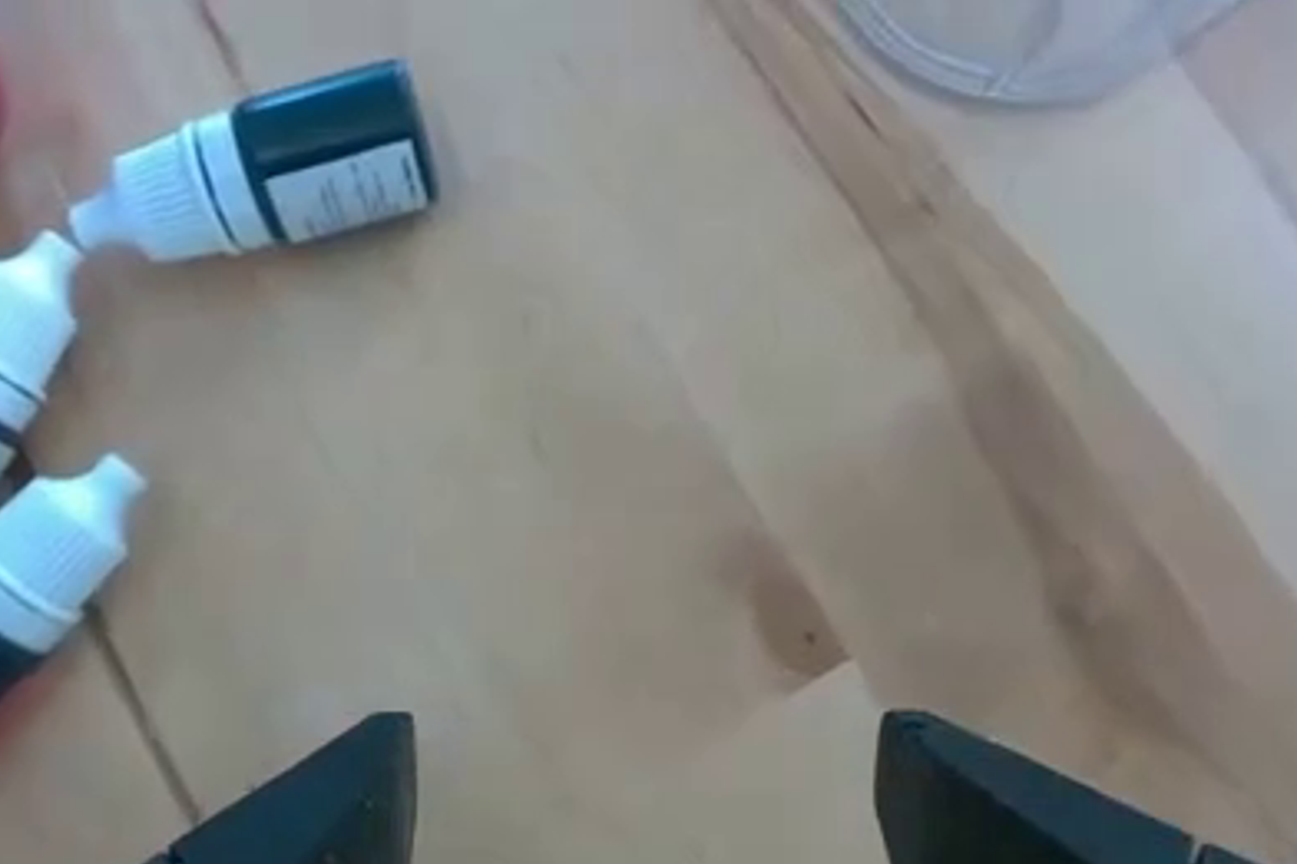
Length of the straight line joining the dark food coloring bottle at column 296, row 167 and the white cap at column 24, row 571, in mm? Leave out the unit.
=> 61
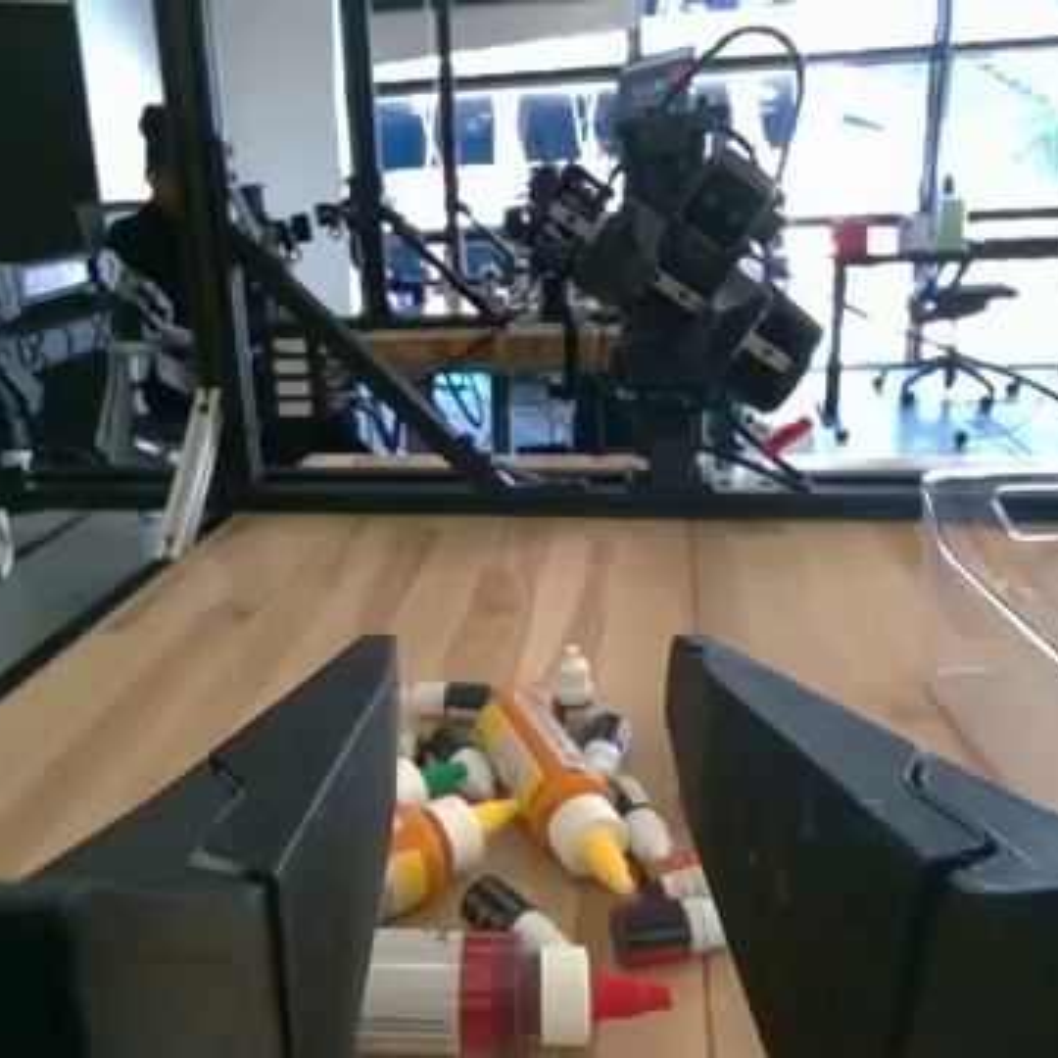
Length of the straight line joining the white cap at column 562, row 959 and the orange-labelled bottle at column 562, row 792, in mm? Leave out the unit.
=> 85
